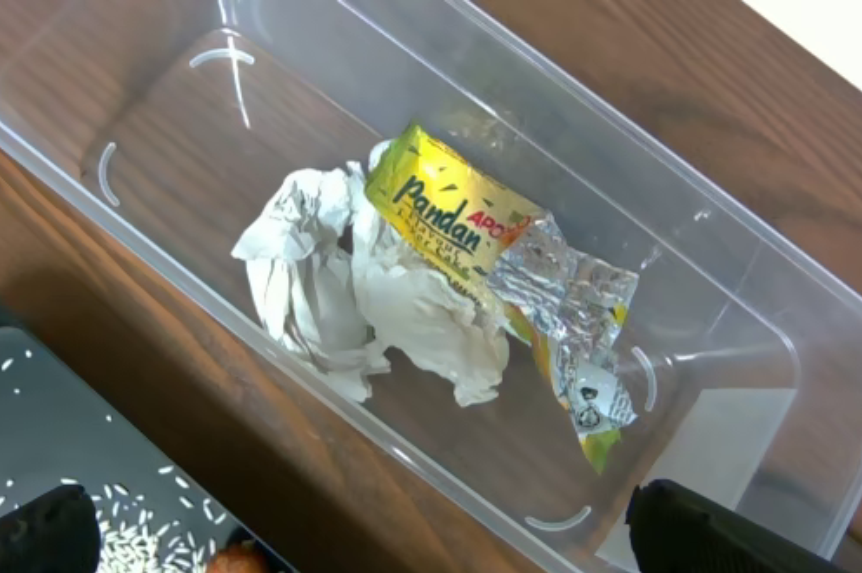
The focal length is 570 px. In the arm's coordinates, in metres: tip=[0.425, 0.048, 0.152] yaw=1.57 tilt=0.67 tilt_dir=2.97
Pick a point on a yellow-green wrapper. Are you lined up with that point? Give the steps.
Yellow-green wrapper: at (477, 226)
Where the gripper would land if lowered vertically: (309, 460)
Gap right in the picture ≈ 0.065 m
Gap up in the picture ≈ 0.098 m
Picture right, in the arm's axes = (cos(yaw), sin(yaw)) = (cos(1.57), sin(1.57)) = (0.001, 1.000)
Picture up, in the arm's axes = (-sin(yaw), cos(yaw)) = (-1.000, 0.001)
Move = gap right * picture right + gap up * picture up = 0.065 * (0.001, 1.000) + 0.098 * (-1.000, 0.001) = (-0.098, 0.065) m
Goal = tip + move = (0.425, 0.048) + (-0.098, 0.065) = (0.327, 0.113) m
Distance to move = sqrt((-0.098)^2 + 0.065^2) = 0.118 m
Lined up (within 0.02 m)? 0.118 >= 0.02, so no
